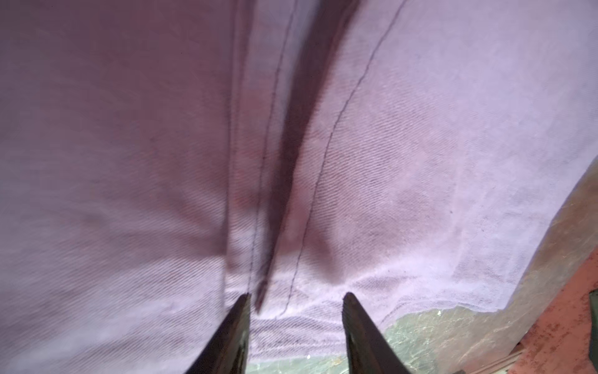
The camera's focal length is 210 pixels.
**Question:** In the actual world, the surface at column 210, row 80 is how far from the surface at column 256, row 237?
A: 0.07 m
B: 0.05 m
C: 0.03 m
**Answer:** A

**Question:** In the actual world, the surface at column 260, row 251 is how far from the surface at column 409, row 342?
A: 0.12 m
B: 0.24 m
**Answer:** B

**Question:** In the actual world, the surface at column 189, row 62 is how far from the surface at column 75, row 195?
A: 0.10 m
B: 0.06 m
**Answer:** B

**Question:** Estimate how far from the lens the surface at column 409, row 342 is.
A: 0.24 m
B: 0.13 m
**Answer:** A

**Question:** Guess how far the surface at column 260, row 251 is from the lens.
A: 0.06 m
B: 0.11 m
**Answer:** B

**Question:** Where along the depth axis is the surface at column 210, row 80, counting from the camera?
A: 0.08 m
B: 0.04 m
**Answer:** A

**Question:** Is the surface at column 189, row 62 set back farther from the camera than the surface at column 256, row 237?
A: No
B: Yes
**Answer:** A

